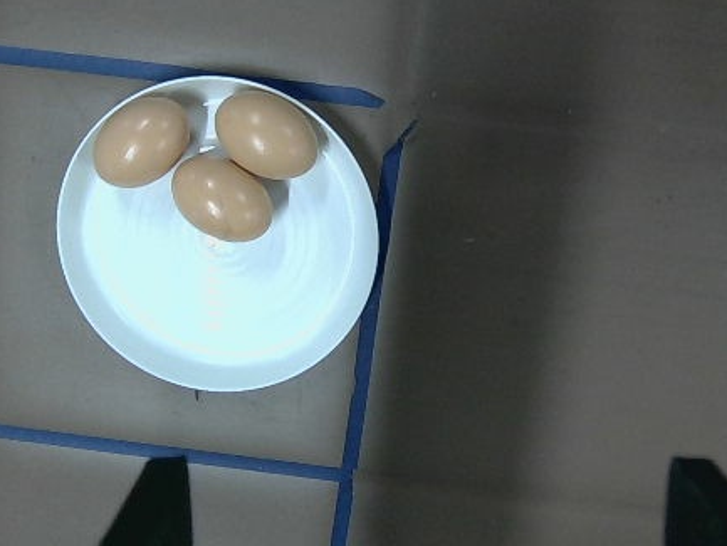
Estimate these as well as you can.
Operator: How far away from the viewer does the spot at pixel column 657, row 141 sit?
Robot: 42.8 centimeters from the camera.
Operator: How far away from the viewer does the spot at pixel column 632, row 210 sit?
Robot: 44.1 centimeters from the camera.
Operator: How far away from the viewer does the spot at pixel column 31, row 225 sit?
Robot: 45.7 centimeters from the camera.
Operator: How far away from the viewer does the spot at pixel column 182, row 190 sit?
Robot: 40.9 centimeters from the camera.
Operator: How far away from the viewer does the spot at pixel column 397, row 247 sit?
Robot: 45.3 centimeters from the camera.
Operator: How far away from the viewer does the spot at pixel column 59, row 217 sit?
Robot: 43.7 centimeters from the camera.
